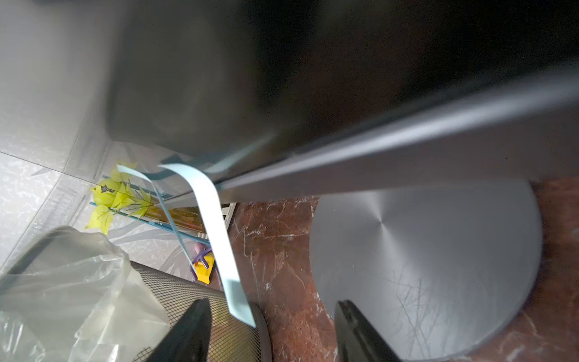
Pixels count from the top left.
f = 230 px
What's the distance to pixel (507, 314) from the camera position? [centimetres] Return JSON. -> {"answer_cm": 14.3}
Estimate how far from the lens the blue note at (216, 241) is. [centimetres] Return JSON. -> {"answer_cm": 9.3}
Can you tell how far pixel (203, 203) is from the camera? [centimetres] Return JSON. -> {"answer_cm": 9.5}
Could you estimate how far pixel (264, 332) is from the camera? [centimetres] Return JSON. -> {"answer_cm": 30.3}
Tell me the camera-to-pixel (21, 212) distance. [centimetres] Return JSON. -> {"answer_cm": 48.3}
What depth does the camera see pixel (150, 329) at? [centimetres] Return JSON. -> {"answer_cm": 15.2}
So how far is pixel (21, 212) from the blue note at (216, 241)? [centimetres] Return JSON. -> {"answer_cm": 71.5}
